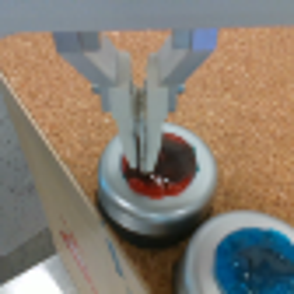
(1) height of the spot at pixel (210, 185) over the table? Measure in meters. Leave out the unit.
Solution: 0.035
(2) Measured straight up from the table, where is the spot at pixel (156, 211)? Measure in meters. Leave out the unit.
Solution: 0.035
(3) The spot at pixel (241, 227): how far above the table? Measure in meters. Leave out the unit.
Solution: 0.042
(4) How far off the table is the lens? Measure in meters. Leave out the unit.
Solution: 0.202
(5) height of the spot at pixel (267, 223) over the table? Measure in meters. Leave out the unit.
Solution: 0.040
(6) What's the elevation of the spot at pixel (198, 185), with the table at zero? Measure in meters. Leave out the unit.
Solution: 0.037
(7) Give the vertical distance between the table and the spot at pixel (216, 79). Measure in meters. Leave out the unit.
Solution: 0.000
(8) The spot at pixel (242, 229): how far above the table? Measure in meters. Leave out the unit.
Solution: 0.043
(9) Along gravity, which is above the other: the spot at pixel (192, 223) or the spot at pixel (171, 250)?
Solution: spot at pixel (192, 223)
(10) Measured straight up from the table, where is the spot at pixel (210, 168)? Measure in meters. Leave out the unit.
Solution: 0.037
